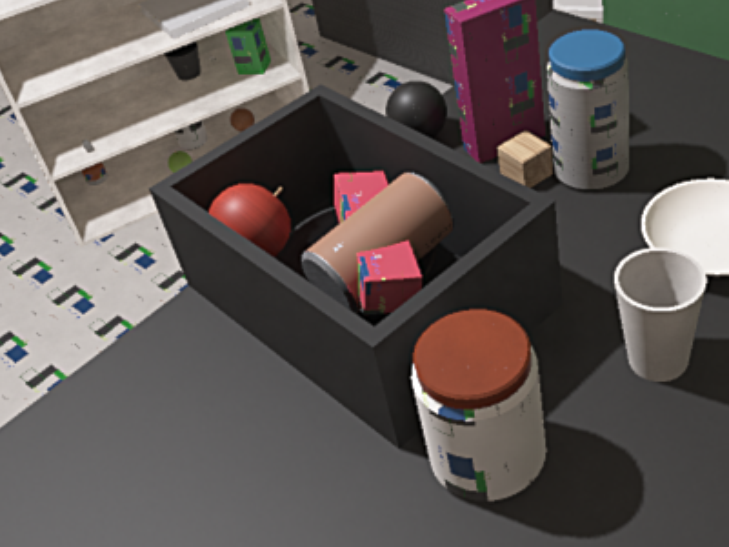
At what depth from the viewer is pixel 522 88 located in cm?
100.7

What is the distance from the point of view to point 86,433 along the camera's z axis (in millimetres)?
875

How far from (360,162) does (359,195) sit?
0.099m

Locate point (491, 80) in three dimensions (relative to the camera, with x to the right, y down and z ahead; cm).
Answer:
(12.6, -19.2, 98.5)

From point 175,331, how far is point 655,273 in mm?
436

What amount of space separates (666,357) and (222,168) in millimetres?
431

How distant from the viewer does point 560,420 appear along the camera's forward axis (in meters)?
0.790

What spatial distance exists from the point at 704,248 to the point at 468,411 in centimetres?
33.8

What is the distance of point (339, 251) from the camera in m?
0.816

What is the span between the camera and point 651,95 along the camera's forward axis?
1080 millimetres

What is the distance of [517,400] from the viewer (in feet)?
2.243

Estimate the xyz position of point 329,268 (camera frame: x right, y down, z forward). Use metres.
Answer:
(-0.027, -0.005, 0.810)

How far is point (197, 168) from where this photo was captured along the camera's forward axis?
918 millimetres

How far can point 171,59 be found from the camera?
8.661ft

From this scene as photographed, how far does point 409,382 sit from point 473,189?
18.6 cm

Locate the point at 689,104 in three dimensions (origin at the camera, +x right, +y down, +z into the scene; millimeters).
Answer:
(353, -183, 1056)

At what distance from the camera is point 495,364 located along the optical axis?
0.686 meters
